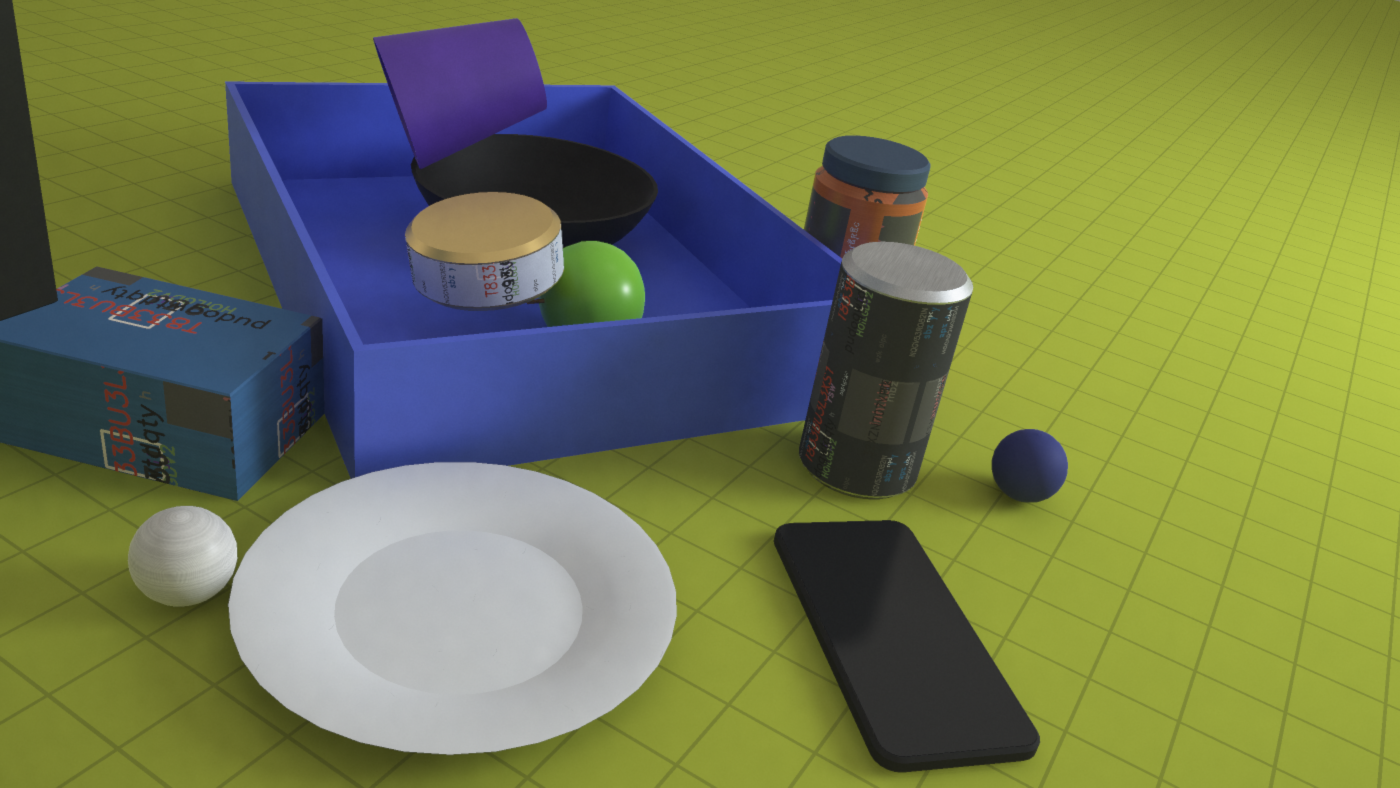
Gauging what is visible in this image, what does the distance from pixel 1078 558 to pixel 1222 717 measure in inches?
4.29

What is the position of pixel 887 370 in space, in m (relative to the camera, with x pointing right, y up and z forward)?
(0.092, 0.011, 0.551)

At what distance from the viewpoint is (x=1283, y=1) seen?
269.3 cm

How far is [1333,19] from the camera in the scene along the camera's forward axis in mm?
2543

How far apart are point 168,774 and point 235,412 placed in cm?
16.5

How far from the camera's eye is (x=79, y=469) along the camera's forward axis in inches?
20.46

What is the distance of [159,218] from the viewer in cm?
76.1

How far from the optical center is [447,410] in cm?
53.9

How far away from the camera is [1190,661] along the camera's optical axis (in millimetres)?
518

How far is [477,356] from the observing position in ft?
1.741

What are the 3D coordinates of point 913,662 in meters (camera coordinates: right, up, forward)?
(0.091, -0.114, 0.478)

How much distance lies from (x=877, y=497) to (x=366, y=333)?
31.1 cm

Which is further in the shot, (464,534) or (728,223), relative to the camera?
(728,223)

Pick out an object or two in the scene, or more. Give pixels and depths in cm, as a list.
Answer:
- box (161,381): 49.1 cm

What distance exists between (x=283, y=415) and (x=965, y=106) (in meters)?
1.028

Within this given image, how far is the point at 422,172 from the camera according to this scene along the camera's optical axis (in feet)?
2.574

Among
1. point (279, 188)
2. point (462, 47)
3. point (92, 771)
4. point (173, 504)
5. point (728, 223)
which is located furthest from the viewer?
point (728, 223)

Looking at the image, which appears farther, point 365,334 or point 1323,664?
point 365,334
